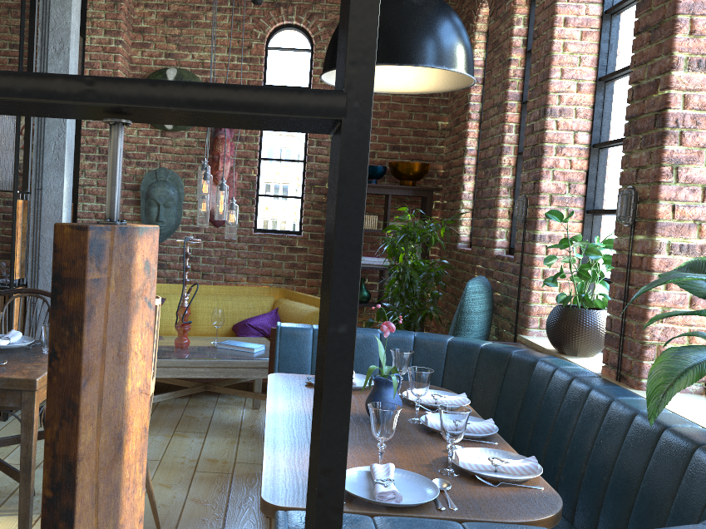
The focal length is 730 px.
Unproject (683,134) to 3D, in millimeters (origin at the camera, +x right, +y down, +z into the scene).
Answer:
(1171, -467, 2783)

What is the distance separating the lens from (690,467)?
2.15m

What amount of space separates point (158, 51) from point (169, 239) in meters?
1.58

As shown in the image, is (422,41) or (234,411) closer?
(422,41)

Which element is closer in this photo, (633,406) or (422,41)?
(422,41)

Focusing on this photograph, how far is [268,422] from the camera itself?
252cm

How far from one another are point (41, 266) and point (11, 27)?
2.53m

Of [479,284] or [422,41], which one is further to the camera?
[479,284]

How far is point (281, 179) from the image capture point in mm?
6282

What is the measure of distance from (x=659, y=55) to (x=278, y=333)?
2.05 m

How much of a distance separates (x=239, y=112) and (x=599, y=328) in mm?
3394

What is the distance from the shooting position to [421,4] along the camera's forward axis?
2.34 metres

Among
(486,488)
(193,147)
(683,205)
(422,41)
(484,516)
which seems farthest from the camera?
(193,147)

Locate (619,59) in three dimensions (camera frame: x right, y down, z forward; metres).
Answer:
(1.31, -1.02, 3.84)

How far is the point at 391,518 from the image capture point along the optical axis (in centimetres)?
141

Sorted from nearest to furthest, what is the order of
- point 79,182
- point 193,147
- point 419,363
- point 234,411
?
point 419,363, point 234,411, point 79,182, point 193,147

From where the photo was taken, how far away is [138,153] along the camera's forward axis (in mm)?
6013

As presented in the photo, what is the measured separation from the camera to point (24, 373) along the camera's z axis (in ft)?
8.64

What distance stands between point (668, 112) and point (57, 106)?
284 cm

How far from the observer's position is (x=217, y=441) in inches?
171

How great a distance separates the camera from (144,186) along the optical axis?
5.97m

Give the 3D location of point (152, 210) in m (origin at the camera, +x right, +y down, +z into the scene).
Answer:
(-1.67, -0.45, 5.97)

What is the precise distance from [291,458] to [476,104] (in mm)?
4000
